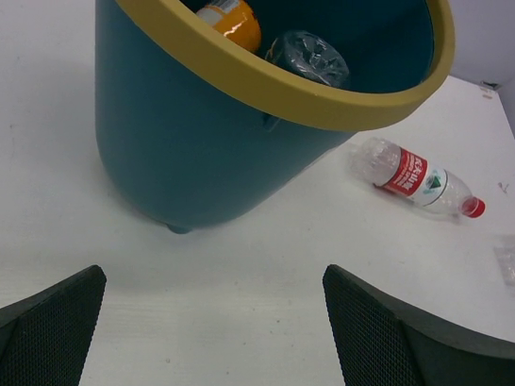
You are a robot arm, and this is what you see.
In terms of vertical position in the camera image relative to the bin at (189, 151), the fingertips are further down.
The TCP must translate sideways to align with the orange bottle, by 13mm right.
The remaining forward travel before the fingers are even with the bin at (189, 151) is 122mm.
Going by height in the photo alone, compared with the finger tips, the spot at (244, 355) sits lower.
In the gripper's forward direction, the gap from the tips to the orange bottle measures 280mm.
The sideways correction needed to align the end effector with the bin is 18mm left.
